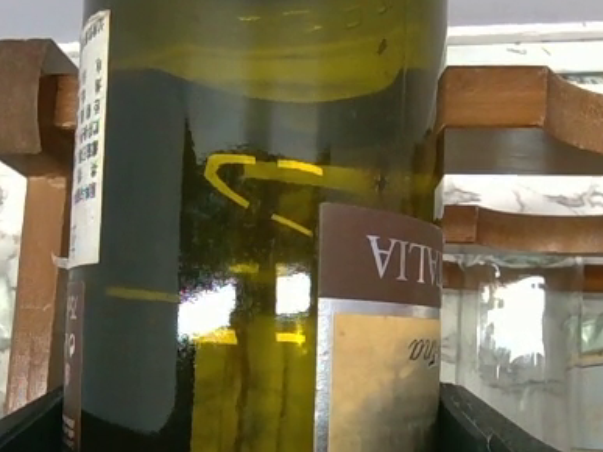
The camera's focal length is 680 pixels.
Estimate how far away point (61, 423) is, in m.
0.12
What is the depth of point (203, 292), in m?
0.10
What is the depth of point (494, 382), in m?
0.39
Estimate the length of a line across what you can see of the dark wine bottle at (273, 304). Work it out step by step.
Physical size ~ 6.4 cm
Opposite edges: (65, 301), (437, 308)
Size in pixels = sqrt((437 - 65)**2 + (308 - 301)**2) = 372 px
